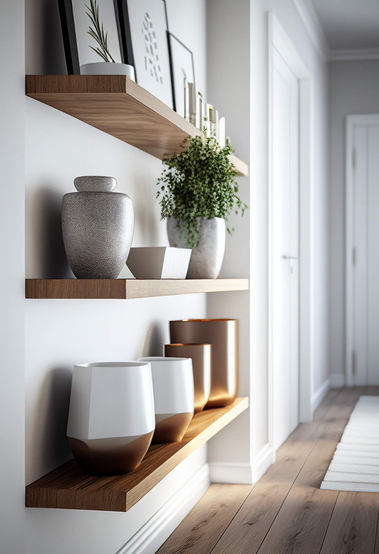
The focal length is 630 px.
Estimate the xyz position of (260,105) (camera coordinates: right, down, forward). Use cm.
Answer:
(32, -78, 288)

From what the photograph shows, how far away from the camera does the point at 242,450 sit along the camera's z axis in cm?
266

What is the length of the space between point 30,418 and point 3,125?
582mm

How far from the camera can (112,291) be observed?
1.26 meters

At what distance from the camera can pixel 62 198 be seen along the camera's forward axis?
1.35 meters

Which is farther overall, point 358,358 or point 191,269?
point 358,358

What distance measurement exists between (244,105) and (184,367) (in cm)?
135

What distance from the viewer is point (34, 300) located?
130cm

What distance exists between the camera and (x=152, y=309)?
6.74 ft

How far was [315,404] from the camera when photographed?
14.4 feet

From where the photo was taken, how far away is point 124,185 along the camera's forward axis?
1.81 metres

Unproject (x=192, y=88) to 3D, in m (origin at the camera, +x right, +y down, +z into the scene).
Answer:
(0.01, -0.61, 2.04)

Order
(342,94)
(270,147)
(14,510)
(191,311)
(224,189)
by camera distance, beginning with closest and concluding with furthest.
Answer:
(14,510)
(224,189)
(191,311)
(270,147)
(342,94)

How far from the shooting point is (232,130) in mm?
2674

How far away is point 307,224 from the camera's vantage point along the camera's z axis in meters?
4.11

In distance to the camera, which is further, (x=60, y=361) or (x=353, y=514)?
(x=353, y=514)

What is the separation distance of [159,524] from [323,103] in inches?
151

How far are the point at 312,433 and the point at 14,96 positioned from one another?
115 inches

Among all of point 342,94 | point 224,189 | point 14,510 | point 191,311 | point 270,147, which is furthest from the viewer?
point 342,94

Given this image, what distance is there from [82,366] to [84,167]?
1.62 feet

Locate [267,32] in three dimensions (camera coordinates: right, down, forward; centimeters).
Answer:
(37, -114, 296)

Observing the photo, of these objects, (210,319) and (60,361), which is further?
(210,319)

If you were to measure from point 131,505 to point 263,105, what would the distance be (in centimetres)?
212
